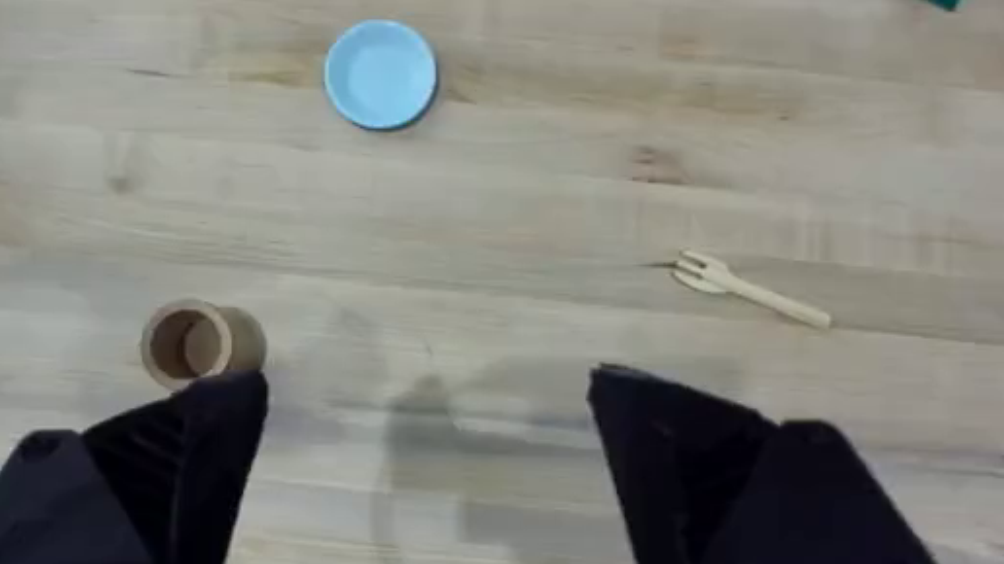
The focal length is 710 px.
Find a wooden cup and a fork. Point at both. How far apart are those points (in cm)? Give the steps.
Wooden cup: pixel (197, 345), depth ≈ 47.8 cm
Fork: pixel (750, 290), depth ≈ 49.7 cm
Gap in the image plane ≈ 38.2 cm
Depth gap = 49.7 - 47.8 = 1.9 cm
Distance = √(gap in the image plane² + depth gap²) = √(38.2² + 1.9²) = 38.2 cm
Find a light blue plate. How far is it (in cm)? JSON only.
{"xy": [382, 74], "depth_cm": 50.9}
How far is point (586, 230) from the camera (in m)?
0.51
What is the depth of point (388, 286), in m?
0.50
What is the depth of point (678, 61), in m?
0.51
